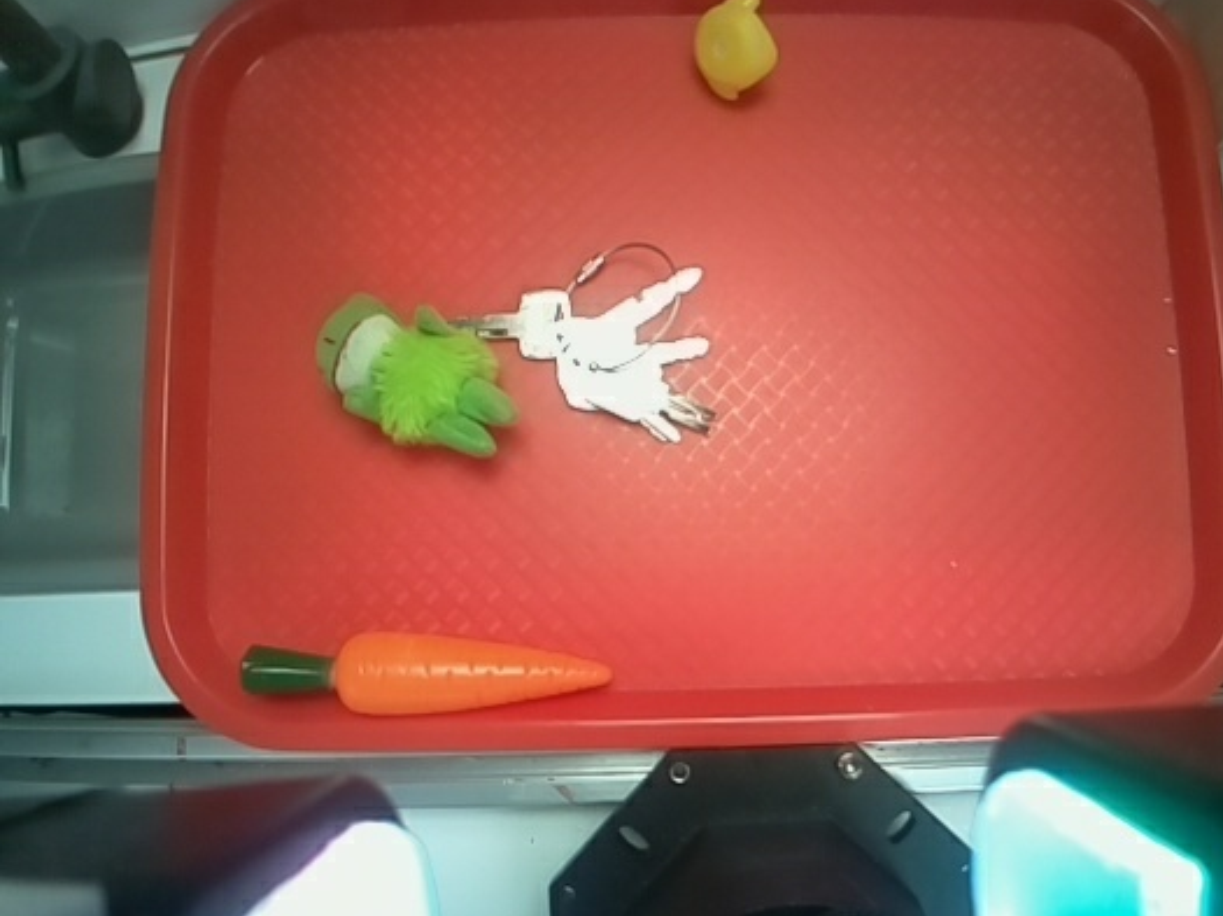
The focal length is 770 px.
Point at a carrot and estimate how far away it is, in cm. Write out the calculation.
Pixel: (434, 670)
Edges: (241, 673), (609, 673)
Size in pixels = 609 − 241 = 368 px
Actual size ≈ 12.7 cm
Depth = focal length × actual size ÷ size in pixels = 770 × 12.7 ÷ 368 = 26.6 cm
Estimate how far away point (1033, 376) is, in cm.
29.3
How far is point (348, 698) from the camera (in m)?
0.26
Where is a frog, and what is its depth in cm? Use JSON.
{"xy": [413, 376], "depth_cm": 25.4}
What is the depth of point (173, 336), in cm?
27.4
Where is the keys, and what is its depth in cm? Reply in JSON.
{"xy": [620, 362], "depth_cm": 28.7}
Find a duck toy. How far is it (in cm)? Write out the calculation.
Pixel: (732, 47)
Edges: (695, 61), (769, 35)
Size in pixels = √((769 − 695)² + (61 − 35)²) = 78 px
Actual size ≈ 3.0 cm
Depth = focal length × actual size ÷ size in pixels = 770 × 3.0 ÷ 78 = 29.6 cm
